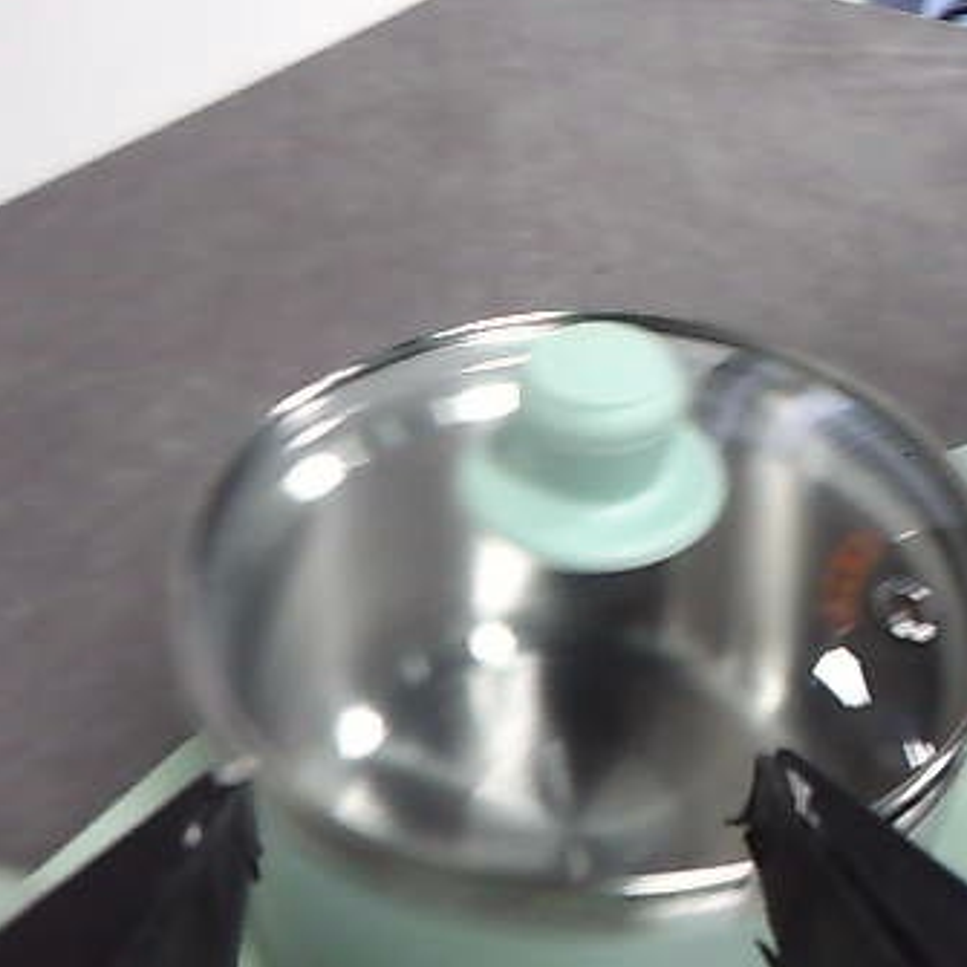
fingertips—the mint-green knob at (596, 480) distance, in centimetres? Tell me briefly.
From the end effector fingertips to the mint-green knob at (596, 480) it is 10.7 cm.
